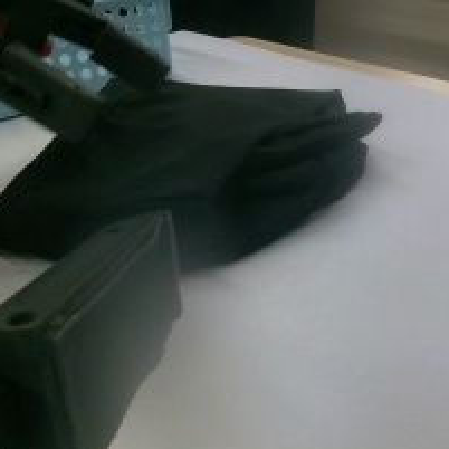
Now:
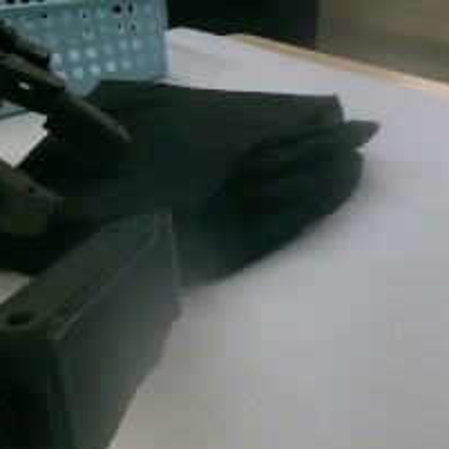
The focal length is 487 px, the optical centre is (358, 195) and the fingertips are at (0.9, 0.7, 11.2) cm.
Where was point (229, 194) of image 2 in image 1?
[241, 180]
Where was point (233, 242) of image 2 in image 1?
[245, 225]
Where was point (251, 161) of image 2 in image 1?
[262, 149]
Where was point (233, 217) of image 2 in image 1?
[245, 202]
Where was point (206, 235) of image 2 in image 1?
[220, 217]
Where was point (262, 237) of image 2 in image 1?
[272, 222]
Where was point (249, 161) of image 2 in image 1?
[260, 149]
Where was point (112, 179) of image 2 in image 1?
[127, 167]
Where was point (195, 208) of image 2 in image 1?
[210, 192]
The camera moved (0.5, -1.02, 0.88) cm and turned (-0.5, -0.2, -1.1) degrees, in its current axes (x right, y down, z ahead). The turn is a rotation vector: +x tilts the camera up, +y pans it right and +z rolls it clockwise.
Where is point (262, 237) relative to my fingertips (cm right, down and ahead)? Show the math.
Match in image 1: (272, 222)
Lens distortion: small
Without the rotation = (272, 222) rotated by (0.5, 0.2, 1.1) degrees = (273, 216)
Shift in y = 216 - 237 = -21 px
Pixels from centre = 216 - 195 = 21 px
Depth = (focal length * move down - pixels from centre * move ahead) / shift = (487 * (-1.02) - 21 * 0.88) / (-21) = (-496.74 - 18.48) / (-21) = -515.22 / (-21) = 24.5 cm
Right of the camera = (x - centre x) * depth / focal length = (262 - 358) * 24.5 / 487 = -4.8 cm
Down from the camera = (y - centre y) * depth / focal length = (237 - 195) * 24.5 / 487 = 2.1 cm
Offset = (right, down, depth) - fingertips = (-4.8, 2.1, 24.5) - (0.9, 0.7, 11.2) = (-5.7, 1.4, 13.3) cm
If I closed now, would that point be between the fingertips? no
